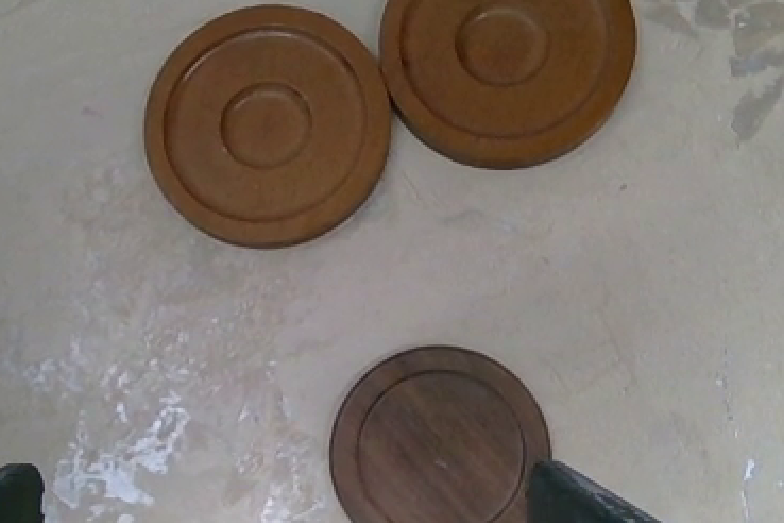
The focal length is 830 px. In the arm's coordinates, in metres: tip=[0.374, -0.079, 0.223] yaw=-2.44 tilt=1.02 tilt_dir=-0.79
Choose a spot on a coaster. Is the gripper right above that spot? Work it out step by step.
Coaster: at (508, 26)
Spot straight below the gripper: (364, 490)
Offset right in the picture ≈ 0.066 m
Offset up in the picture ≈ 0.199 m
Picture right, in the arm's axes = (cos(yaw), sin(yaw)) = (cos(-2.44), sin(-2.44)) = (-0.764, -0.645)
Picture up, in the arm's axes = (-sin(yaw), cos(yaw)) = (0.645, -0.764)
Move = offset right × picture right + offset up × picture up = 0.066 × (-0.764, -0.645) + 0.199 × (0.645, -0.764) = (0.078, -0.195) m
Goal = tip + move = (0.374, -0.079) + (0.078, -0.195) = (0.452, -0.274) m
Length of the move = √(0.078² + (-0.195)²) = 0.210 m
Lined up (within 0.02 m)? 0.210 ≥ 0.02, so no
